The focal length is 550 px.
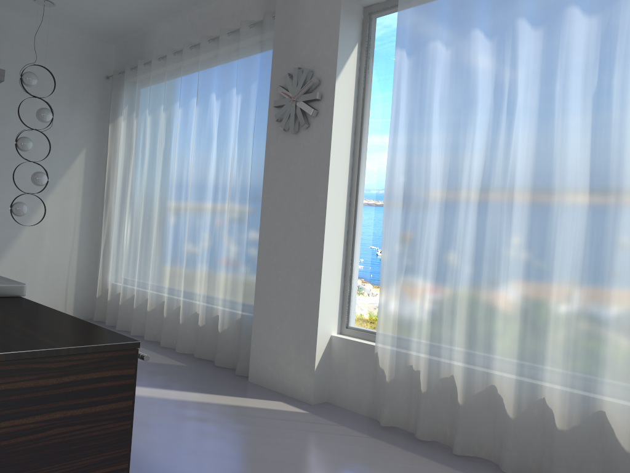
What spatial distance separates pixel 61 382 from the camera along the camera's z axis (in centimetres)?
148

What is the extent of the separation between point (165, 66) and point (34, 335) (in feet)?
16.2

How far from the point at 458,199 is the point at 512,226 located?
1.29 ft

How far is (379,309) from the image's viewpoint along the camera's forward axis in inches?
148

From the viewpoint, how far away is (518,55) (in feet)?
10.3

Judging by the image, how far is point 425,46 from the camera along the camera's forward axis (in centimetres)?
356

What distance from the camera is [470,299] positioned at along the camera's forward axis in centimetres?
318

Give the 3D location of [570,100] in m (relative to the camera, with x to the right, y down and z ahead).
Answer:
(1.36, -0.73, 2.91)

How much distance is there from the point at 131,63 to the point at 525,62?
16.6 feet

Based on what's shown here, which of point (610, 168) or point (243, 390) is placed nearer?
point (610, 168)

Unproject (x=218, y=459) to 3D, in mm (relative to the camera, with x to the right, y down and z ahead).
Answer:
(-510, 1182, 2890)

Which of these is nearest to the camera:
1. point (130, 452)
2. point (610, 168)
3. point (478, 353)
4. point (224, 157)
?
point (130, 452)

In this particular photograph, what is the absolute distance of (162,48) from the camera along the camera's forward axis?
20.2ft

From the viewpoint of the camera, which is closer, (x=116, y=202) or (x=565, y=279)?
(x=565, y=279)

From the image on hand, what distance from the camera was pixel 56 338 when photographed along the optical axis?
1.59 meters

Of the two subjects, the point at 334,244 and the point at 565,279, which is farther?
the point at 334,244

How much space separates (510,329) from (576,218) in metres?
0.70

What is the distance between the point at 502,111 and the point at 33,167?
5439 millimetres

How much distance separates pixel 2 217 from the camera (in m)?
6.17

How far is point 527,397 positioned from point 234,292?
8.82ft

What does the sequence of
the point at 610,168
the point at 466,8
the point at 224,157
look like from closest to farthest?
the point at 610,168 → the point at 466,8 → the point at 224,157

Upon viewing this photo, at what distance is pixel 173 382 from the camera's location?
431cm

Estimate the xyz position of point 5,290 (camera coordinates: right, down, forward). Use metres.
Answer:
(-1.34, 0.23, 2.36)
